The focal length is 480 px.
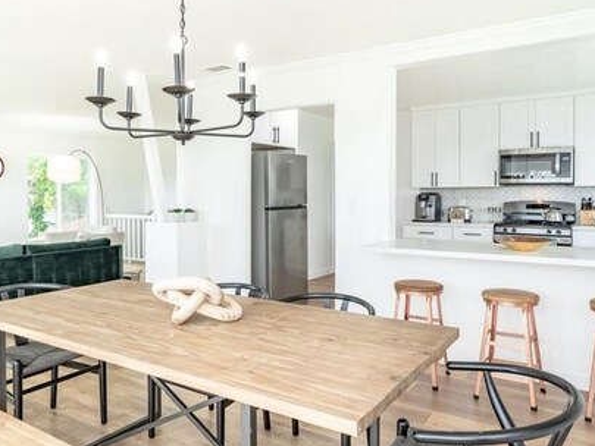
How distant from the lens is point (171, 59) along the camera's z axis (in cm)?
397

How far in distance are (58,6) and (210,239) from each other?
2.64 meters

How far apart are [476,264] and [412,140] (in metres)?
3.12

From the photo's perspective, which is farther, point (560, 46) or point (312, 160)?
point (312, 160)

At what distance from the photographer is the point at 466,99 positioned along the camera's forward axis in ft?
18.8

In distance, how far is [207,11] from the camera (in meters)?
2.97

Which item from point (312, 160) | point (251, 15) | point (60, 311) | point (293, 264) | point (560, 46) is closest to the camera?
point (60, 311)

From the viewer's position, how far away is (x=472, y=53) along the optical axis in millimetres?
3533

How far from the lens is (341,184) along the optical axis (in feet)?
13.6

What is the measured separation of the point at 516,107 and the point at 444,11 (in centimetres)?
304

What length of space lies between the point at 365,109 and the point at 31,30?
2.59 m

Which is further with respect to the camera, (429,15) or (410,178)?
(410,178)

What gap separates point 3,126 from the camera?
25.0 ft

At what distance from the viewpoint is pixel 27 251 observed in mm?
4417

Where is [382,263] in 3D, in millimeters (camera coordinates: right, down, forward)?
(677, 319, 3937)

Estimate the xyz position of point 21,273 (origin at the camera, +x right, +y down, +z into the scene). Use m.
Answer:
(-2.53, 0.46, 4.26)

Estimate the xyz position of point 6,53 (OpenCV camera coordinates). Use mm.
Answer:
(-2433, -1418, 3807)

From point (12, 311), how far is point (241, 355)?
122 cm

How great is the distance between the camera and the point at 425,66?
4088 millimetres

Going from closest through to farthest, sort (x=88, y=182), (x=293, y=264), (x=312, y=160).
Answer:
(x=293, y=264) < (x=312, y=160) < (x=88, y=182)

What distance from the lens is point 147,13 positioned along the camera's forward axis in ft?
9.84

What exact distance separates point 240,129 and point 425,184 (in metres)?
2.63

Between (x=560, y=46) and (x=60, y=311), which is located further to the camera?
(x=560, y=46)
